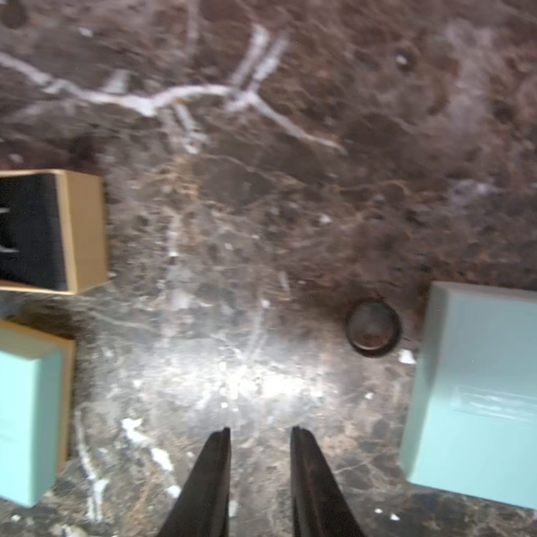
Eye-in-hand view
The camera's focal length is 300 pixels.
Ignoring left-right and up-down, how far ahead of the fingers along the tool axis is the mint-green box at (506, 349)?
That'd be 27 millimeters.

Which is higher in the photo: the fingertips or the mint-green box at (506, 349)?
The mint-green box at (506, 349) is higher in the photo.

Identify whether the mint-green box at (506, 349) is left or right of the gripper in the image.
Hmm, right.

